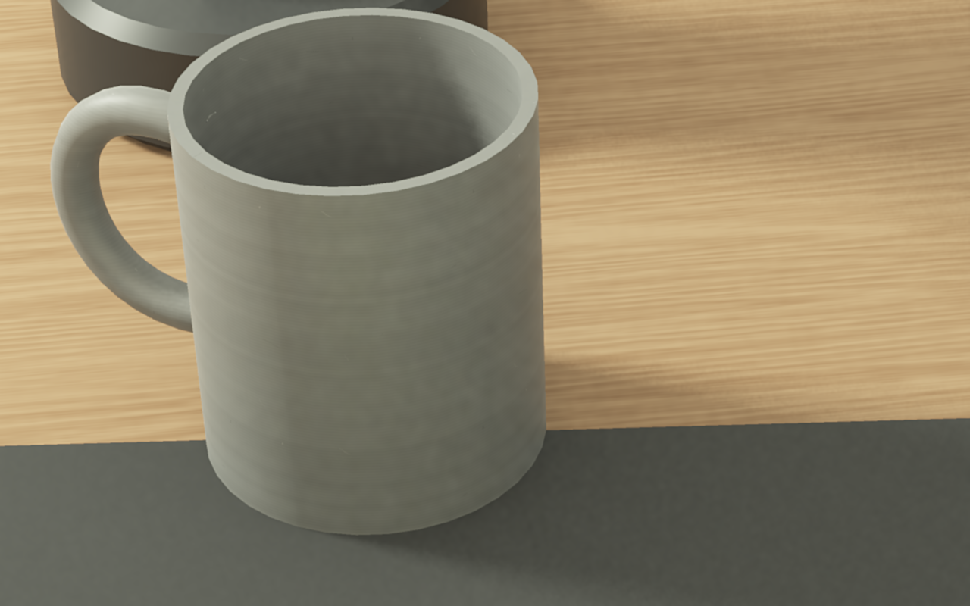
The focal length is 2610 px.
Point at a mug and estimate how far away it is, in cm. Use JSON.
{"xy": [345, 291], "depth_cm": 48.4}
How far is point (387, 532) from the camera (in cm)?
51.7
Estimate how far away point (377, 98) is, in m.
0.54
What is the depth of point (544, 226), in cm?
61.0
